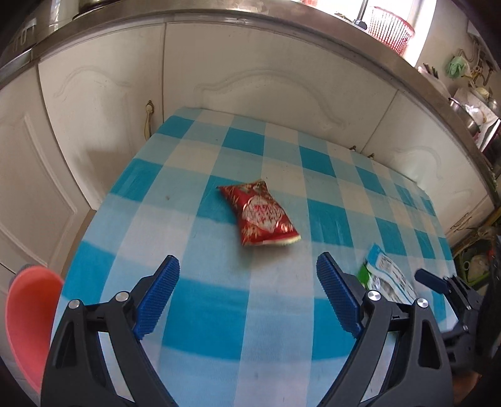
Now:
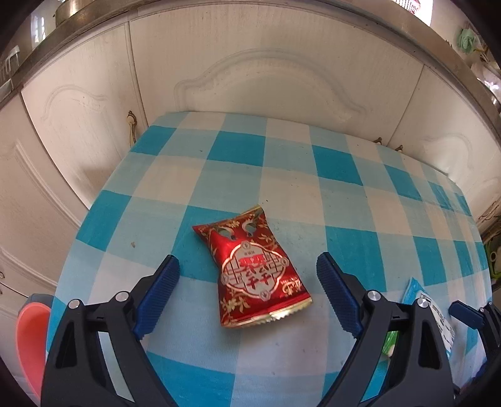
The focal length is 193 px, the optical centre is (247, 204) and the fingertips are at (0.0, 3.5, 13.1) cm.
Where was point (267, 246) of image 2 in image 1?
[269, 201]
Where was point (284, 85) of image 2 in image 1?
[282, 98]
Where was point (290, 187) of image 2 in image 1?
[282, 171]
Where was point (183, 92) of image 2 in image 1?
[201, 92]
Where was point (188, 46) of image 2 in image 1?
[213, 56]
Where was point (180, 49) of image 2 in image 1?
[206, 57]
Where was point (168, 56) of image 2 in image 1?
[195, 61]
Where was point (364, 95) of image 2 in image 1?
[344, 111]
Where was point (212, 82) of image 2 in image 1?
[227, 88]
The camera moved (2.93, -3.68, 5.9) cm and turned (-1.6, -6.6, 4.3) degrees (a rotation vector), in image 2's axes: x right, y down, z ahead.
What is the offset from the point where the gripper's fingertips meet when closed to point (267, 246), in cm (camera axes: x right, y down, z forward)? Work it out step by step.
In image 1: (269, 201)
Lens distortion: small
Corrected for the turn = (269, 201) rotated by (1.6, 6.6, -4.3) degrees = (291, 193)
Shift in y = 193 − 246 = -53 px
Pixels from centre = 193 − 204 = -11 px
Depth = (focal length × move down − pixels from centre × move ahead) / shift = (193 × (-3.68) − (-11) × 5.9) / (-53) = (-710.24 − (-64.9)) / (-53) = -645.34 / (-53) = 12.2 cm
Right of the camera = (x − centre x) × depth / focal length = (267 − 247) × 12.2 / 193 = 1.3 cm
Down from the camera = (y − centre y) × depth / focal length = (246 − 204) × 12.2 / 193 = 2.7 cm
Offset = (right, down, depth) − fingertips = (1.3, 2.7, 12.2) − (0.0, 3.5, 13.1) = (1.3, -0.8, -0.9) cm
If I closed now, would that point be between the fingertips? yes
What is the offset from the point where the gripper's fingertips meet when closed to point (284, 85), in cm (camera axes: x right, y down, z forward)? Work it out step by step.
In image 1: (282, 98)
Lens distortion: too large to triangulate
Depth by eye ≈ 20.8 cm
Right of the camera ≈ 4.7 cm
Down from the camera ≈ -15.2 cm
Offset = (right, down, depth) − fingertips = (4.7, -15.2, 20.8) − (0.0, 3.5, 13.1) = (4.7, -18.7, 7.7) cm
If I closed now, would that point be between the fingertips? no
